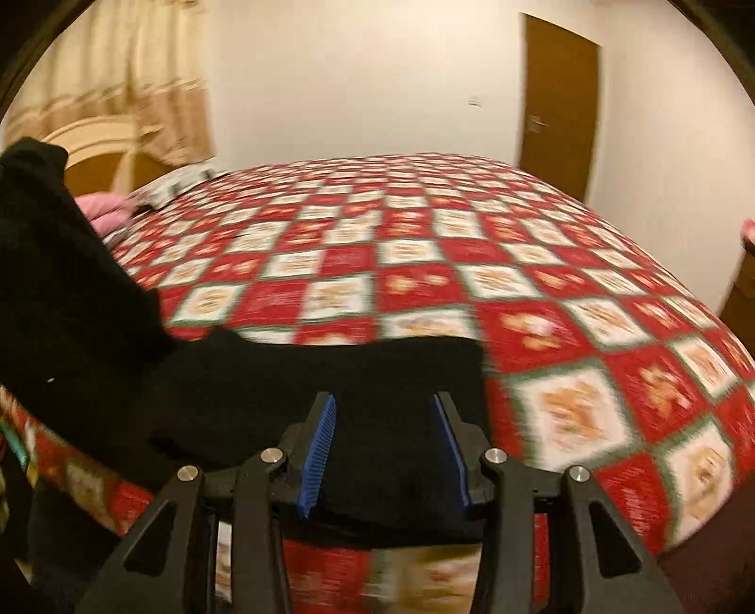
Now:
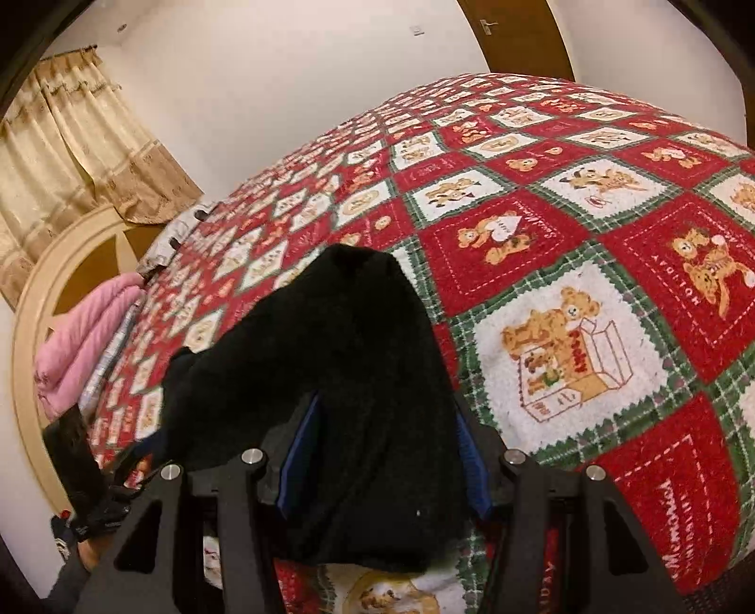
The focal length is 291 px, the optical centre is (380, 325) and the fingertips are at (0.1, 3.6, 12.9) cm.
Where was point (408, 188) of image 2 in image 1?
[456, 259]
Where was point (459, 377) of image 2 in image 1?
[506, 415]
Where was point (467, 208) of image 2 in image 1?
[511, 299]
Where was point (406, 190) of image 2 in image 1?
[454, 260]
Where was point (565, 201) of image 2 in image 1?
[581, 323]
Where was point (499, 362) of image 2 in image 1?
[536, 411]
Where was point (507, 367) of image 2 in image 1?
[541, 416]
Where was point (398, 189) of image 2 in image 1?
[446, 255]
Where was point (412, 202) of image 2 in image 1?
[461, 274]
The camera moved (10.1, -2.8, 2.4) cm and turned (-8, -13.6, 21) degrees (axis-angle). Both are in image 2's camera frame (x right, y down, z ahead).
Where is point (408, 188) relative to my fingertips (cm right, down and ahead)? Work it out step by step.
Match in image 1: (456, 259)
Lens distortion: small
With the camera's turn undone = (456, 259) rotated by (8, 13.6, -21) degrees = (499, 167)
Parallax in x = 499 - 408 = 91 px
Pixels from centre = 499 - 380 = 119 px
Depth = (focal length * move right - pixels from centre * move ahead) / parallax = (291 * 10.1 - 119 * 2.4) / 91 = (2939.1 - 285.6) / 91 = 2653.5 / 91 = 29.2 cm
Right of the camera ≈ 3.1 cm
Down from the camera ≈ -15.0 cm
From the fingertips = (right, down, depth) - fingertips = (3.1, -15.0, 29.2) - (0.1, 3.6, 12.9) = (3.0, -18.6, 16.3) cm
Between the fingers? no
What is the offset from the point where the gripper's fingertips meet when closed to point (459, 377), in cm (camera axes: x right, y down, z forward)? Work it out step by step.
Match in image 1: (506, 415)
Lens distortion: too large to triangulate
Estimated depth ≈ 12.5 cm
Right of the camera = (x - centre x) * depth / focal length = (459 - 380) * 12.5 / 291 = 3.4 cm
Down from the camera = (y - centre y) * depth / focal length = (377 - 325) * 12.5 / 291 = 2.2 cm
From the fingertips = (right, down, depth) - fingertips = (3.4, 2.2, 12.5) - (0.1, 3.6, 12.9) = (3.3, -1.4, -0.4) cm
Between the fingers? maybe
